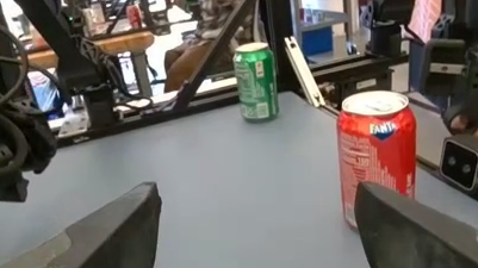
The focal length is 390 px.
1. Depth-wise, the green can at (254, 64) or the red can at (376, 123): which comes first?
the red can
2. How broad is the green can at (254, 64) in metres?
0.062 metres
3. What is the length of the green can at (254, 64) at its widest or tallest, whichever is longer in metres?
0.129 metres
